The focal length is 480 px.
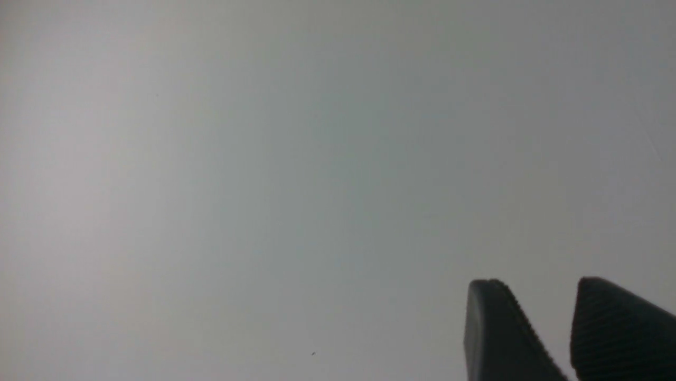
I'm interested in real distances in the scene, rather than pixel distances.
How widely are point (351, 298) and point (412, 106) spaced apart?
180mm

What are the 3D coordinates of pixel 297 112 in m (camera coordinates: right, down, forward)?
(-0.049, -0.082, 0.457)

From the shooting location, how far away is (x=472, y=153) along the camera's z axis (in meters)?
0.414

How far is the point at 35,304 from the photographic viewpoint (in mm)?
511

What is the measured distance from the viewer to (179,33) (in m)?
0.496

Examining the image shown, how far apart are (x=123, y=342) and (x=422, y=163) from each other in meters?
0.344

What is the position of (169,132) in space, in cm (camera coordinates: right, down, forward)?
(-18.2, -6.8, 48.9)

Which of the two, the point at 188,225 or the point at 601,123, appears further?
the point at 188,225

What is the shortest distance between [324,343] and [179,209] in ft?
0.642

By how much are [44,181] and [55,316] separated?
145 mm

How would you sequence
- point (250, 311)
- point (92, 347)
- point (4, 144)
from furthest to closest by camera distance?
point (4, 144) > point (92, 347) > point (250, 311)

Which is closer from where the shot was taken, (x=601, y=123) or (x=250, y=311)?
(x=601, y=123)

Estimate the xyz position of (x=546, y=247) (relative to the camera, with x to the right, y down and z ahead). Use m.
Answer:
(0.162, 0.040, 0.392)

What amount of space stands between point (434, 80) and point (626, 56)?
0.155 m

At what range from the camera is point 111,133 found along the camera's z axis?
505 millimetres

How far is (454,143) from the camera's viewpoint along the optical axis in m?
0.418

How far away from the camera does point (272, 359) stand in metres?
0.441

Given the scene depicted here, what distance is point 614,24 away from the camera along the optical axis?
397 mm

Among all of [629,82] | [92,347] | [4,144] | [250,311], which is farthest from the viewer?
[4,144]

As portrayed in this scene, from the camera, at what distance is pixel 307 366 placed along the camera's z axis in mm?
431

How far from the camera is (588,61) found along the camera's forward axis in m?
0.398

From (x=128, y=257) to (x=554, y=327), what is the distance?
0.405 meters

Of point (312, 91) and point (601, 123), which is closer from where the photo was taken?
point (601, 123)
